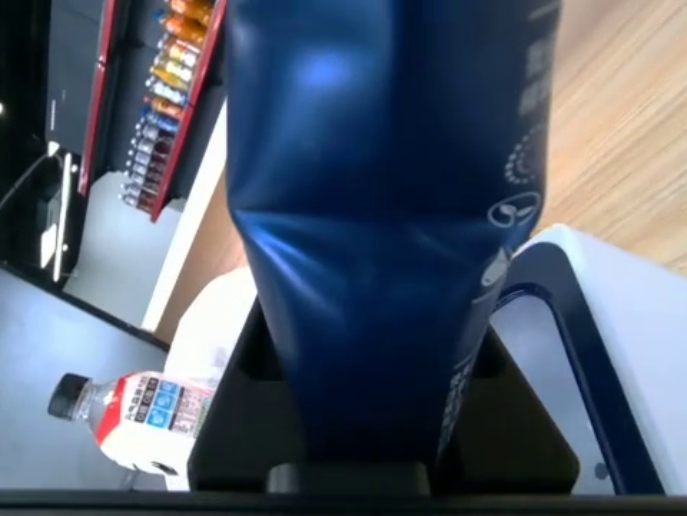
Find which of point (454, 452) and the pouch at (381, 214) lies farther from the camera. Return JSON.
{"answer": "point (454, 452)"}

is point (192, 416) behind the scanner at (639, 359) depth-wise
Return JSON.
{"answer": true}

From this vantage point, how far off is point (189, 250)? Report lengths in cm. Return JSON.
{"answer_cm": 49.2}

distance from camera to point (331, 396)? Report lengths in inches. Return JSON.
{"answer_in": 2.4}

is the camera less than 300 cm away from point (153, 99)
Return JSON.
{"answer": true}

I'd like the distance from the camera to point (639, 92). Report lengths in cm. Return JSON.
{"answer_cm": 23.8}

